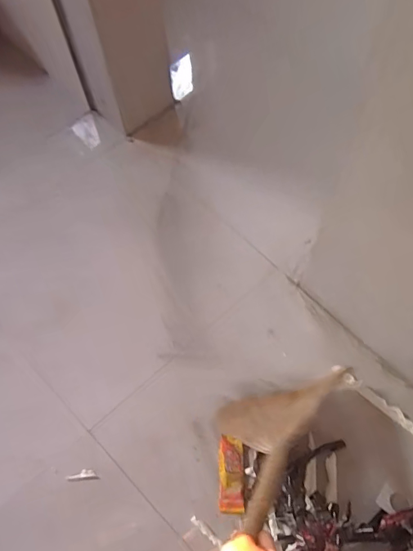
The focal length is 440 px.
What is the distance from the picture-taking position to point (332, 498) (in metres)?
1.08

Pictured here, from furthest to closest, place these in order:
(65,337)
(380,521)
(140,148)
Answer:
(140,148) > (65,337) > (380,521)

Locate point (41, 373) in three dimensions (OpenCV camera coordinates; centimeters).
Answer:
(-51.6, 31.6, 139.8)

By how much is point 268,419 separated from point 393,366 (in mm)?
431

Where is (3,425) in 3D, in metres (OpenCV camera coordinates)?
(-0.610, 0.456, 1.315)

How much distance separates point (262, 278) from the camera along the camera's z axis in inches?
60.43

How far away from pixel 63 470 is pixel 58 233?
0.86 meters

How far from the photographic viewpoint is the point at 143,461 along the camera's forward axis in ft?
3.98

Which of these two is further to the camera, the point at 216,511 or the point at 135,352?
the point at 135,352

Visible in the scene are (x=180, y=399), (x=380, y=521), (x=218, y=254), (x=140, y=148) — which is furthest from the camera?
(x=140, y=148)

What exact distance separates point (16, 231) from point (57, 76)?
0.74 m

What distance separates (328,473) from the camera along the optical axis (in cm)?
113.1

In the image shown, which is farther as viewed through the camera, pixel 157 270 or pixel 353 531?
pixel 157 270

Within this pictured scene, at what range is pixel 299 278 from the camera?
1.51m

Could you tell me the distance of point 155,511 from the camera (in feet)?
3.70

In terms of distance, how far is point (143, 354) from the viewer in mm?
1426

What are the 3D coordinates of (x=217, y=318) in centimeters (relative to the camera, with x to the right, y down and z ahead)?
(4.0, 15.2, 148.1)

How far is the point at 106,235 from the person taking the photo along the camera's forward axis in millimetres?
1715

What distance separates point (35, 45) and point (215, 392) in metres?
1.57

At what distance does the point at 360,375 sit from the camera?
1.26 metres

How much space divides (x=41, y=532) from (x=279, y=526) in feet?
2.10

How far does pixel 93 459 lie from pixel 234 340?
0.56 m

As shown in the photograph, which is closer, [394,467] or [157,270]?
[394,467]
